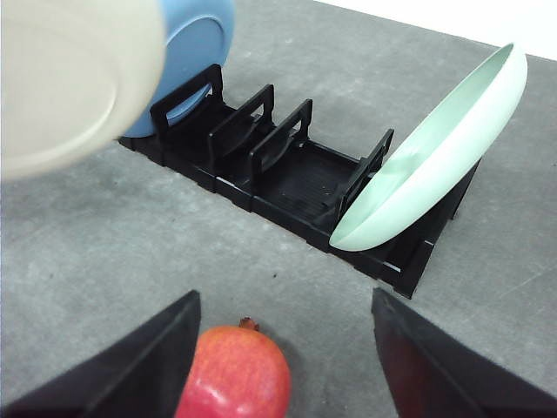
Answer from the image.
Camera distance of the pomegranate at pixel (236,377)?
Answer: 9 inches.
Camera distance of the surface at (479,168)?
Answer: 17 inches.
Camera distance of the surface at (505,236)?
Answer: 15 inches.
Camera distance of the surface at (319,323)?
Answer: 13 inches.
Camera distance of the surface at (312,339)?
Answer: 13 inches.
